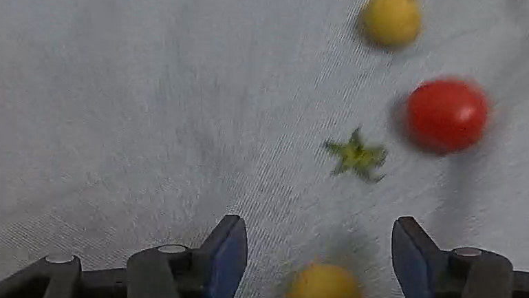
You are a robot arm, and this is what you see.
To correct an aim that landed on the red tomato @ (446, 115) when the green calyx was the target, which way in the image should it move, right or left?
left
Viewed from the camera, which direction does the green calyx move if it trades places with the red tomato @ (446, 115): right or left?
right
